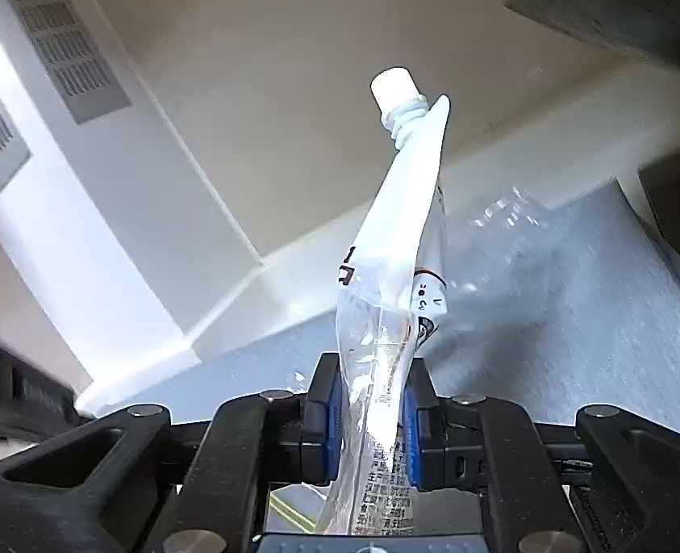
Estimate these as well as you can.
**Question:** Compare the drink pouch seen at (398, 254) with the surface at (428, 467): which one is closer to the camera? Use a full sentence.
**Answer:** Between the drink pouch seen at (398, 254) and the surface at (428, 467), the lens is nearest to the surface at (428, 467).

**Question:** Given 200mm, is the surface at (606, 169) nearer the camera than that?
**Answer:** No.

**Question:** How much distance separates the camera from the surface at (290, 349)? I need it in millimetres. Use a full sentence.
**Answer:** The z-distance from the camera to the surface at (290, 349) is 411mm.

